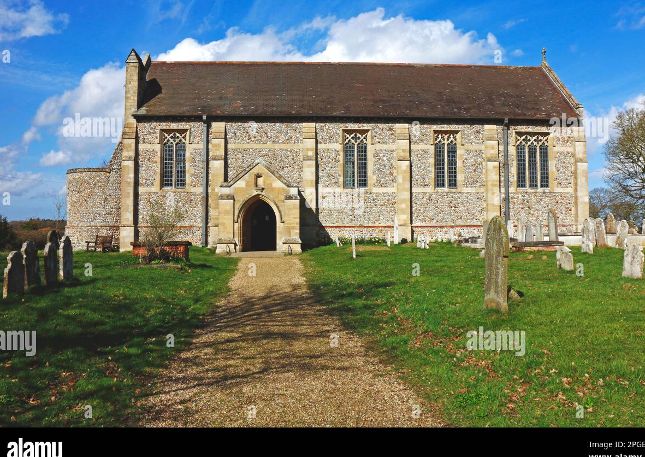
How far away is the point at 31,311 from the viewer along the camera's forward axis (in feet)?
28.9

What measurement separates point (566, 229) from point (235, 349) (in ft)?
84.9

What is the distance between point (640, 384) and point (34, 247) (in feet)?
40.5

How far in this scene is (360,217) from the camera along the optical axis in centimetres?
2695

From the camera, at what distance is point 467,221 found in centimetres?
2729

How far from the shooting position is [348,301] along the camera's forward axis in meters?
11.4

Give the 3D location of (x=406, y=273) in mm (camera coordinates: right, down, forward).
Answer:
(2748, 1468, 14136)

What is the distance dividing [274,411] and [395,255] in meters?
15.0

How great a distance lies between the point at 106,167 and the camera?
28138mm

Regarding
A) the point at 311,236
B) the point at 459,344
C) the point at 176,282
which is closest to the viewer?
the point at 459,344

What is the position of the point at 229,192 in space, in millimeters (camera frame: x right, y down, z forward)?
(-4961, -1948, 23448)

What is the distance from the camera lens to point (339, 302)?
37.7ft

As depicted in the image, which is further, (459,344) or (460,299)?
(460,299)

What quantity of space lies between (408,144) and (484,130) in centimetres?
515

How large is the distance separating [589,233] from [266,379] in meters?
16.0

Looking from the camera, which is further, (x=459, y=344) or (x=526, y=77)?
(x=526, y=77)

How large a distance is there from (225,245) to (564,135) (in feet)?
74.0

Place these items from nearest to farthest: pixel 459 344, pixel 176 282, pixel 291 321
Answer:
1. pixel 459 344
2. pixel 291 321
3. pixel 176 282

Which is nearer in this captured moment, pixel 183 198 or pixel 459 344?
pixel 459 344

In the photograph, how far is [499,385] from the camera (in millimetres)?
5921

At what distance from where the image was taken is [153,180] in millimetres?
26653

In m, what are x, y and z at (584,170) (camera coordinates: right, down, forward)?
(16.99, -3.77, 27.70)

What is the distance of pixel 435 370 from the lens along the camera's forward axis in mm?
6590
